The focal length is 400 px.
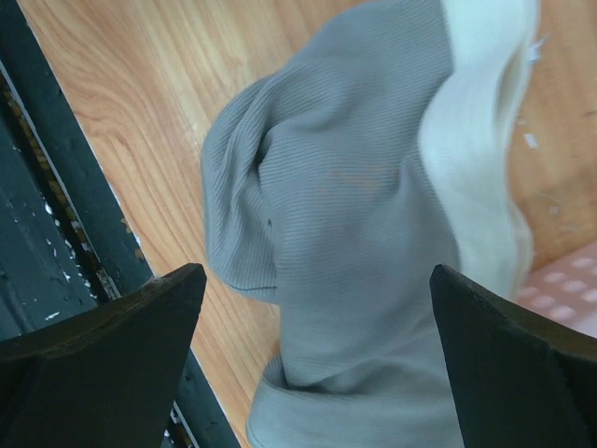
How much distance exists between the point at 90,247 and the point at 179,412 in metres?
0.107

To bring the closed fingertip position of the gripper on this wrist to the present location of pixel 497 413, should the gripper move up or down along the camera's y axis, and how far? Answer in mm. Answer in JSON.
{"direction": "down", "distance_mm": 24}

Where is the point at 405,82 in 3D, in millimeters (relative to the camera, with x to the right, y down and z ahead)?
(50, -66, 183)

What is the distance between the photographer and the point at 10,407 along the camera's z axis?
0.064 meters

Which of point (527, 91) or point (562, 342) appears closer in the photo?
point (562, 342)

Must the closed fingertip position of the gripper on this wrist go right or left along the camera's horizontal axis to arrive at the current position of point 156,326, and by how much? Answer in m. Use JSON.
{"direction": "left", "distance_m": 0.046}

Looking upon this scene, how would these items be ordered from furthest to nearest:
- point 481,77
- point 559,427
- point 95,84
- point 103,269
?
point 103,269, point 95,84, point 481,77, point 559,427

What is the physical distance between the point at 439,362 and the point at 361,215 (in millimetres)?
86

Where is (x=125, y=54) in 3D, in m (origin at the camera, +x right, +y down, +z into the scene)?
(-0.087, -0.085, 0.209)

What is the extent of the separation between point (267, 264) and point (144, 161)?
8.4 centimetres

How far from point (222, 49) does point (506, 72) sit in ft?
0.441

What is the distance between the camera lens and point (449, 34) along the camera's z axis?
0.177m

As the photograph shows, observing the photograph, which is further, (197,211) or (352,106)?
(197,211)

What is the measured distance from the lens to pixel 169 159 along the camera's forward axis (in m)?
0.215

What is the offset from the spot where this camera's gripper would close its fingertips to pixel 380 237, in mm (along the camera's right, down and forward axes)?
(31, -12, 33)

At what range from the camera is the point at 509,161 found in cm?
19.6

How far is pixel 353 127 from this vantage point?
0.608 ft

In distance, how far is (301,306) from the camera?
0.188m

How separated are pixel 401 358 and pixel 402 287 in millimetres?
39

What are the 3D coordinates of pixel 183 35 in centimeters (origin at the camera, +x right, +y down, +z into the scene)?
(-5.7, -9.4, 20.4)

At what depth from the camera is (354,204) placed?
183mm

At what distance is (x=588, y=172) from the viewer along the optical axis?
0.632ft

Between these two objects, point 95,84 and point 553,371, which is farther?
point 95,84

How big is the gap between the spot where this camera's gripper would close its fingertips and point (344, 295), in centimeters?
4.1

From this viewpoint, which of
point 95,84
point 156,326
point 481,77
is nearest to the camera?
point 156,326

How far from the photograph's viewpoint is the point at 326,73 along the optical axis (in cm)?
18.5

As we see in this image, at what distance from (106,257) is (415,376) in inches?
7.02
